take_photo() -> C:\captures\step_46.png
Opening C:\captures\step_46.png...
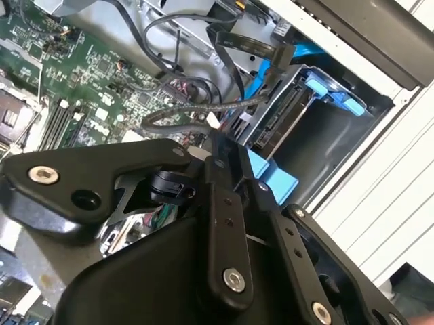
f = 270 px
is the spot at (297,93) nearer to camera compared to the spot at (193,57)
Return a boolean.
true
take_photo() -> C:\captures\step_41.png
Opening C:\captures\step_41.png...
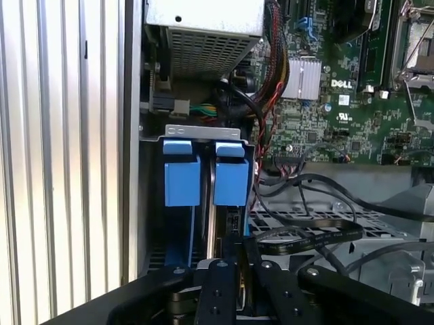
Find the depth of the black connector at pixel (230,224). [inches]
6.8 inches
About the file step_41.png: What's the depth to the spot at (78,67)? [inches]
11.2 inches
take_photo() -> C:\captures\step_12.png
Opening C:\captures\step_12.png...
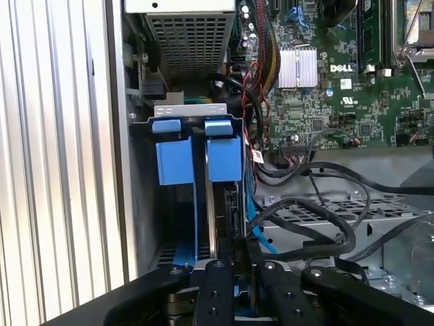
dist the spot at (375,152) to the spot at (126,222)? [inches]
11.9 inches
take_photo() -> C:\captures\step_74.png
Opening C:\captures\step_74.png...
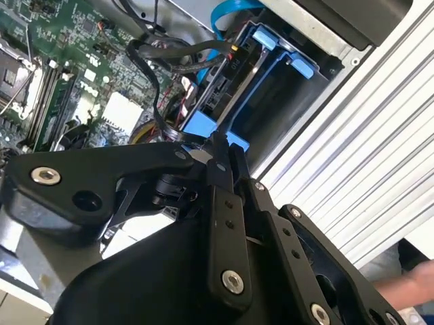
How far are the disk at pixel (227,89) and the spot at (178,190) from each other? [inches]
4.6 inches
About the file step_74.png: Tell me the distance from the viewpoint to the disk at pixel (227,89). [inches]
7.9 inches
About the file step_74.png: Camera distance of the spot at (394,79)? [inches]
12.4 inches
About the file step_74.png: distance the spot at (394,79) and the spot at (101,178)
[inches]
14.0 inches
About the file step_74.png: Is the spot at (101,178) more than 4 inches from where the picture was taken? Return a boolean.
false
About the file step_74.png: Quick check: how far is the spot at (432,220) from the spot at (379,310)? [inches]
20.3 inches
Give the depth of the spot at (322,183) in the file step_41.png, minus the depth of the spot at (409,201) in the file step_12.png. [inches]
2.5 inches
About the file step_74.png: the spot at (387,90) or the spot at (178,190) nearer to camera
the spot at (178,190)
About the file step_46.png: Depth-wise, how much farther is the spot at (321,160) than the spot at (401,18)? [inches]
2.8 inches
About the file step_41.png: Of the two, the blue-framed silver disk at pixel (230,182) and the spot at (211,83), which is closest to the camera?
the blue-framed silver disk at pixel (230,182)
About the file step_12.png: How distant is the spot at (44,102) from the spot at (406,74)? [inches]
16.6 inches
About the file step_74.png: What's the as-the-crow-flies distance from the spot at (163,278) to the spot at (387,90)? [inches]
14.0 inches
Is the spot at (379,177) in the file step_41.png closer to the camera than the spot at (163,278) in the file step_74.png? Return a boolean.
false
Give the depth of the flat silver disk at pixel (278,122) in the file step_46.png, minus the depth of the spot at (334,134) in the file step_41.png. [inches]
-4.3 inches
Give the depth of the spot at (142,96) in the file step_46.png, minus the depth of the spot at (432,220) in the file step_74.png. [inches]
-5.6 inches
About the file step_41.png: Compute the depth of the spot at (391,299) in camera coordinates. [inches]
3.1 inches
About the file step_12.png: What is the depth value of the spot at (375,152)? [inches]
12.8 inches
